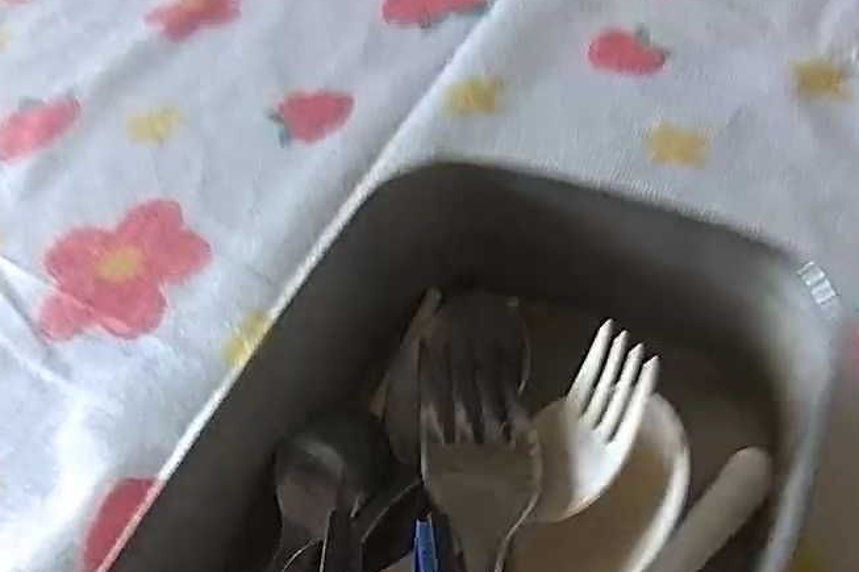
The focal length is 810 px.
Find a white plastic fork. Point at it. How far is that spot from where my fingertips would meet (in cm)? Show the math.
Where the fingertips would meet: pixel (391, 565), depth ≈ 12.9 cm
White plastic fork: pixel (589, 430), depth ≈ 18.0 cm
Forward = object depth − fingertip depth = 18.0 − 12.9 = 5.1 cm
Right of the fingertips ≈ 4.6 cm
Down from the fingertips ≈ -1.6 cm
Distance = √(forward² + right² + down²) = √(5.1² + 4.6² + (-1.6)²) = 7.1 cm
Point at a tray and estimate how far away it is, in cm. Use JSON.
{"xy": [736, 317], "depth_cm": 19.4}
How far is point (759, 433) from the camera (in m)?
0.202
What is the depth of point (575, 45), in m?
0.322
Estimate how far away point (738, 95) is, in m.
0.290
